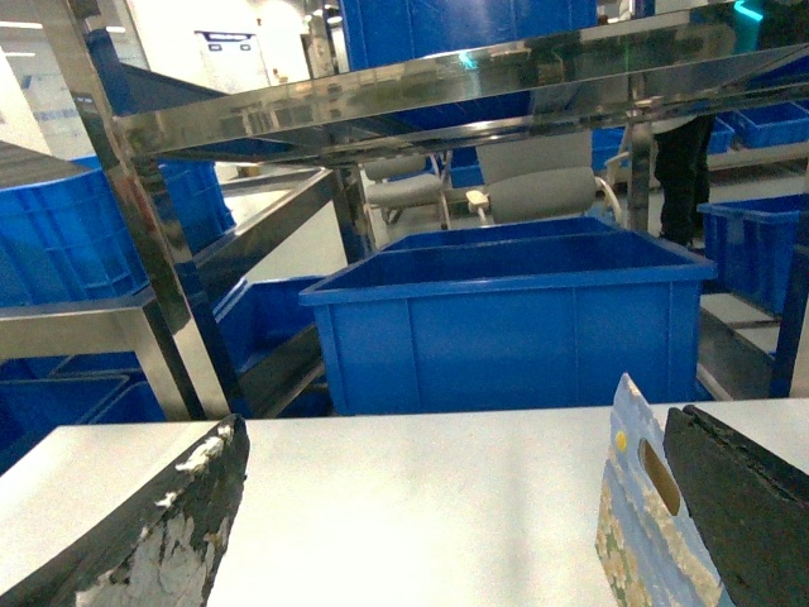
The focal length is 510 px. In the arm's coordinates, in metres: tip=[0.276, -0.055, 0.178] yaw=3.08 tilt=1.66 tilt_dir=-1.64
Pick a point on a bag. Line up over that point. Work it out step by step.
Bag: at (638, 519)
Going straight down, the gripper lands: below the image
Offset right in the image ≈ 0.094 m
Offset up in the image ≈ 0.132 m
Image right, in the arm's axes = (cos(yaw), sin(yaw)) = (cos(3.08), sin(3.08)) = (-0.998, 0.062)
Image up, in the arm's axes = (-sin(yaw), cos(yaw)) = (-0.062, -0.998)
Move = offset right · image right + offset up · image up = 0.094 · (-0.998, 0.062) + 0.132 · (-0.062, -0.998) = (-0.102, -0.126) m
New position = tip + move = (0.276, -0.055) + (-0.102, -0.126) = (0.174, -0.181) m
Length of the move = √((-0.102)² + (-0.126)²) = 0.162 m
Lined up already (within 0.02 m)? 0.162 ≥ 0.02, so no
